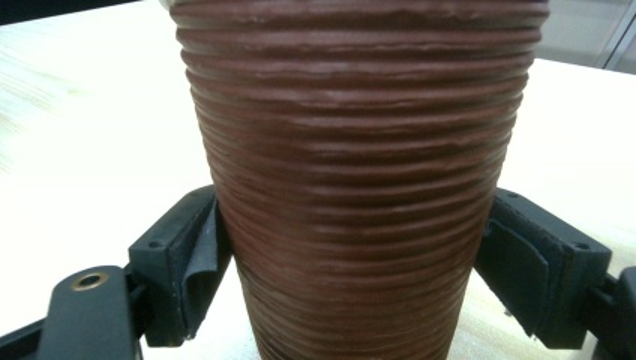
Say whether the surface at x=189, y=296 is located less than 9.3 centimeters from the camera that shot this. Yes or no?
yes

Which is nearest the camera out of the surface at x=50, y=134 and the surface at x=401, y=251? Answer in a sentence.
Of the surface at x=50, y=134 and the surface at x=401, y=251, the camera is closer to the surface at x=401, y=251.

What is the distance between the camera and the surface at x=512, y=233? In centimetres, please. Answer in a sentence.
Relative to the camera, the surface at x=512, y=233 sits at a depth of 7.4 centimeters.

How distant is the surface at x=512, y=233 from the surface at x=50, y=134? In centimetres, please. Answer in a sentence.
The Euclidean distance from the surface at x=50, y=134 to the surface at x=512, y=233 measures 30.9 centimeters.

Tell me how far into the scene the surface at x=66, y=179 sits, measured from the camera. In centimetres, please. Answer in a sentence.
From the viewpoint of this photo, the surface at x=66, y=179 is 20.6 centimeters away.

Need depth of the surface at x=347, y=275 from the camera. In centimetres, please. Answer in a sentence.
In this image, the depth of the surface at x=347, y=275 is roughly 5.9 centimeters.

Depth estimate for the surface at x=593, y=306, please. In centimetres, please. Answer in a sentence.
The surface at x=593, y=306 has a depth from the camera of 6.1 centimeters.

